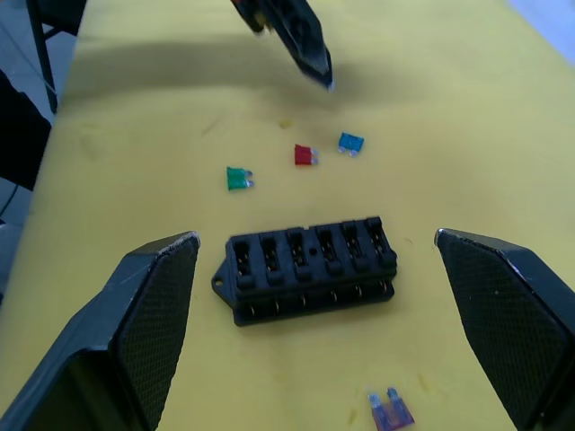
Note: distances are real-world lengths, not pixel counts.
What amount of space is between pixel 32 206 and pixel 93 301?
0.729ft

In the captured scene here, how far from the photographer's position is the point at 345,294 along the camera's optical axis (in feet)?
0.671

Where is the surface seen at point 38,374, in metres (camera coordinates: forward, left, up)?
(0.052, 0.038, -0.024)

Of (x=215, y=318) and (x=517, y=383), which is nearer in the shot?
(x=517, y=383)

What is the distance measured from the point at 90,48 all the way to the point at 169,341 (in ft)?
1.212

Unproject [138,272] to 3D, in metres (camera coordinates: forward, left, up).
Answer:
(0.070, 0.030, -0.012)

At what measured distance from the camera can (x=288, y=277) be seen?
0.192 meters

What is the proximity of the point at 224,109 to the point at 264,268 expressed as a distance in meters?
0.166

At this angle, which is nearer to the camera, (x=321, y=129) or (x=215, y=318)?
(x=215, y=318)

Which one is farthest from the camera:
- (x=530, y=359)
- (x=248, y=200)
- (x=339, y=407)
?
(x=248, y=200)

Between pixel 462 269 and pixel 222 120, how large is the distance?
0.243 meters

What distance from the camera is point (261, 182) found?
26.0 centimetres

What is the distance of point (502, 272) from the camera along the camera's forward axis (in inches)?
2.88

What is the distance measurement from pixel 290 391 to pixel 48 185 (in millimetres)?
216

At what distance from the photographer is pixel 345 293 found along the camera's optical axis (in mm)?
205

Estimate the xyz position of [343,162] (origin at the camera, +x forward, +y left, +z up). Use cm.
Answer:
(27.2, -4.3, 4.0)

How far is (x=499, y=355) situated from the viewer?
7.5cm

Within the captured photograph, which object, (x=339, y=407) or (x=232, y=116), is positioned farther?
(x=232, y=116)

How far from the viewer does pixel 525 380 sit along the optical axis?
6.7 cm

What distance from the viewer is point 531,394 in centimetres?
6.5

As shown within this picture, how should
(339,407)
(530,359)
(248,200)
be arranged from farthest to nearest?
(248,200)
(339,407)
(530,359)

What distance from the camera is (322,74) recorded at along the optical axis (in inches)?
10.74
